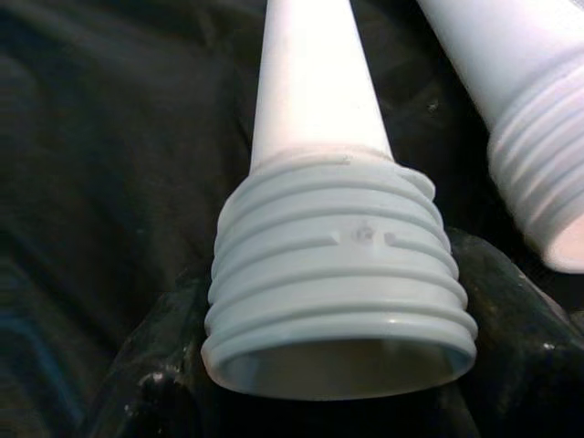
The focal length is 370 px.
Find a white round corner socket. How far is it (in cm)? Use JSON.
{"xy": [338, 298], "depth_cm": 5.3}
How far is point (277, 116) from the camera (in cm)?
8.3
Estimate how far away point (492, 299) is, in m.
0.062
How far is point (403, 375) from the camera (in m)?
0.069
